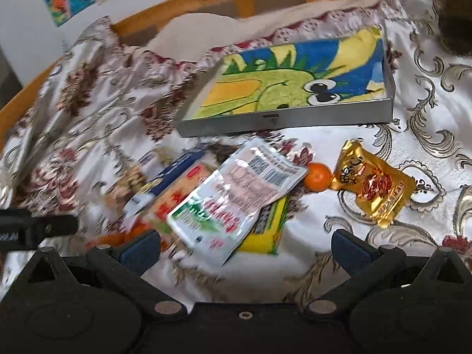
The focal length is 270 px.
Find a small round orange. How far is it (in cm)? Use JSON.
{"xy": [318, 178], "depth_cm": 28.2}
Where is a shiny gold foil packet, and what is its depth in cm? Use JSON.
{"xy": [383, 189], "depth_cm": 24.7}
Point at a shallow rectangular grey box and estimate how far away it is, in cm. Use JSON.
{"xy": [375, 111], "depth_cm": 28.8}
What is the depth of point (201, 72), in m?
0.555
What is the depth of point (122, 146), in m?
0.425
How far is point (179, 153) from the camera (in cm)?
42.4
